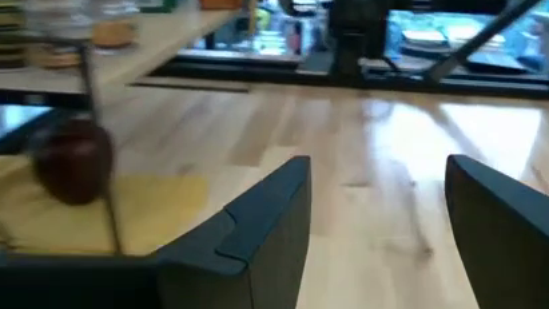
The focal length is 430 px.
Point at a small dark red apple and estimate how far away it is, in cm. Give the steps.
Pixel: (70, 147)
Endpoints: (72, 119), (72, 203)
Apparent size = 203 - 119 = 84 px
Physical size ≈ 7.6 cm
Depth = focal length × physical size / apparent size = 430 × 7.6 / 84 = 38.9 cm
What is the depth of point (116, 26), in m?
0.345
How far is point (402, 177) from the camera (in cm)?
48.1
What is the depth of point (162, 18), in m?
0.498
